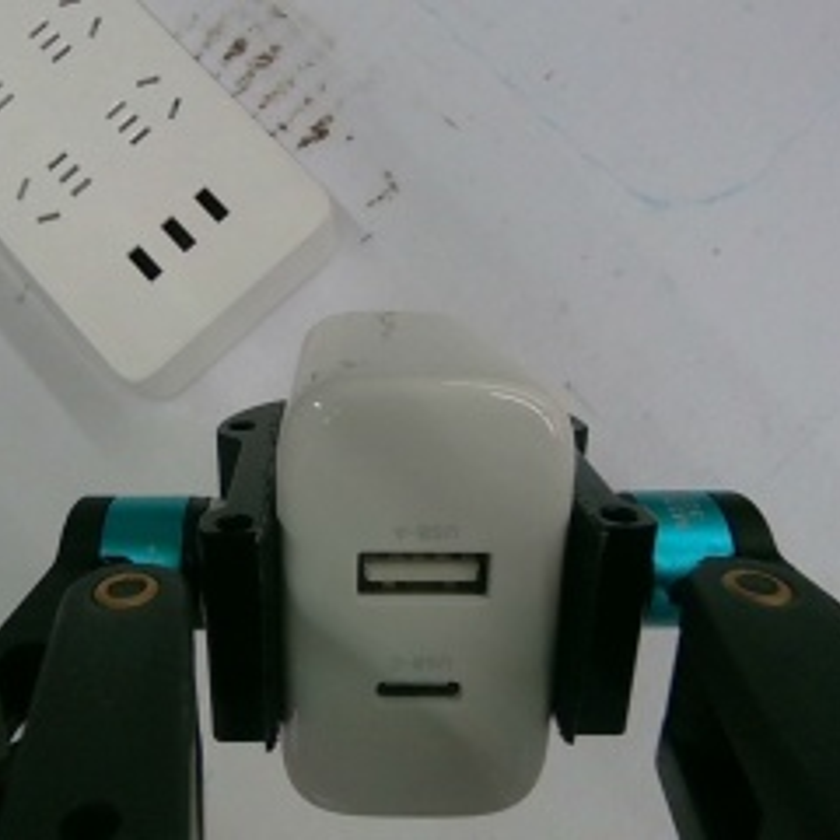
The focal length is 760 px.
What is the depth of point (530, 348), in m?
0.25
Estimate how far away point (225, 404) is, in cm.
25.8
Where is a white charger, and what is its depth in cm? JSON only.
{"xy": [425, 439], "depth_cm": 7.9}
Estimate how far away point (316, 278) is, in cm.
26.3
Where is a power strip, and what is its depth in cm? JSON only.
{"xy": [148, 201], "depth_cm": 24.1}
